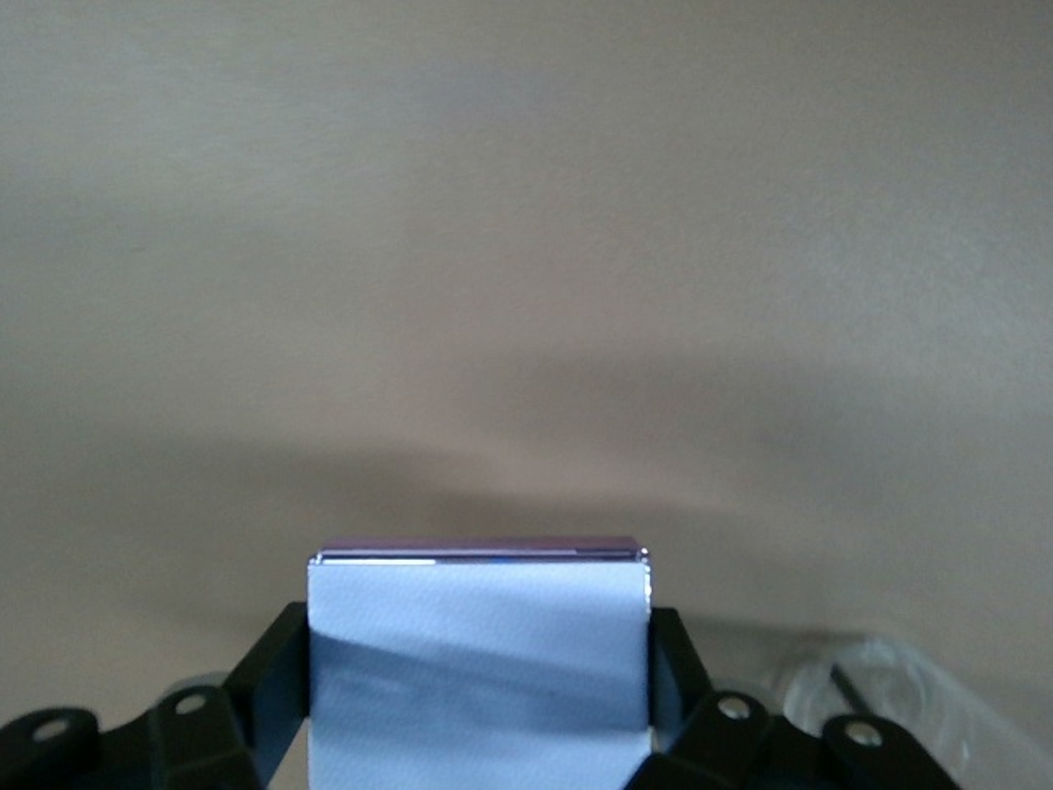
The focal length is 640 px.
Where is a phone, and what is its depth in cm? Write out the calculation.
Location: (481, 665)
Endpoints: (311, 664), (647, 664)
Size in the image = 647 - 311 = 336 px
True size ~ 7.2 cm
Depth = focal length * true size / size in the image = 640 * 7.2 / 336 = 13.7 cm
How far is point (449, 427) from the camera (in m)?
0.215
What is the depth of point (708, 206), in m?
0.202
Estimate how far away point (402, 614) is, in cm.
13.5
